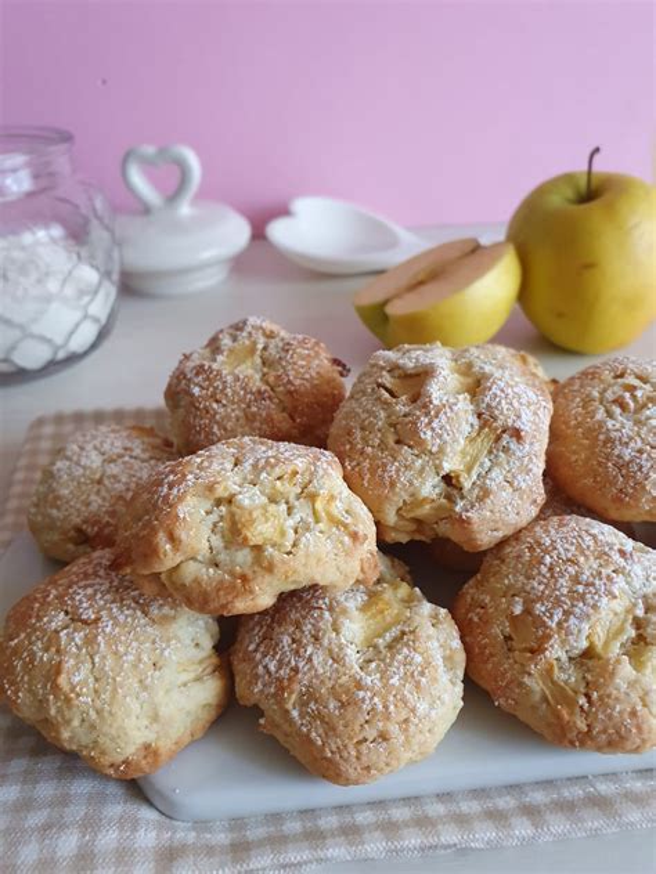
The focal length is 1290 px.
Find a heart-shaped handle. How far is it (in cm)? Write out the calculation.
Pixel: (158, 161)
Opposite edges: (122, 168), (199, 181)
Apparent size = √((199 - 122)² + (181 - 168)²) = 78 px
Real size ≈ 4.0 cm
Distance = focal length × real size / apparent size = 1290 × 4.0 / 78 = 66.2 cm
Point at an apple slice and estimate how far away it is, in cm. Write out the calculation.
Pixel: (443, 295)
Opposite edges: (360, 317), (521, 274)
Apparent size = √((521 - 360)² + (317 - 274)²) = 167 px
Real size ≈ 7.4 cm
Distance = focal length × real size / apparent size = 1290 × 7.4 / 167 = 57.2 cm
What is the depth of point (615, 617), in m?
0.394
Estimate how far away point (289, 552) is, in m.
0.381
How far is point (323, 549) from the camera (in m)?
0.383
